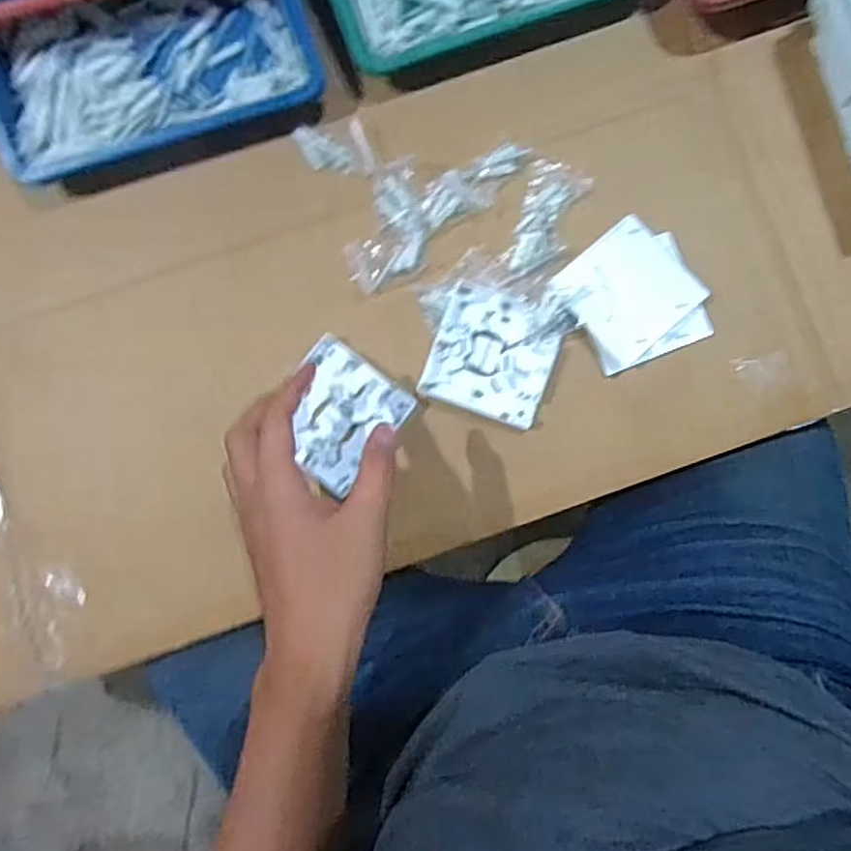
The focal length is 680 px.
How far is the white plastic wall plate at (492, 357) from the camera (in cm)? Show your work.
Edges: (512, 292), (471, 414)
Real span ≈ 9.5 cm
Span in pixels = √((512 − 471)² + (414 − 292)²) = 129 px
Distance from the camera = focal length × real span / span in pixels = 680 × 9.5 / 129 = 50.1 cm
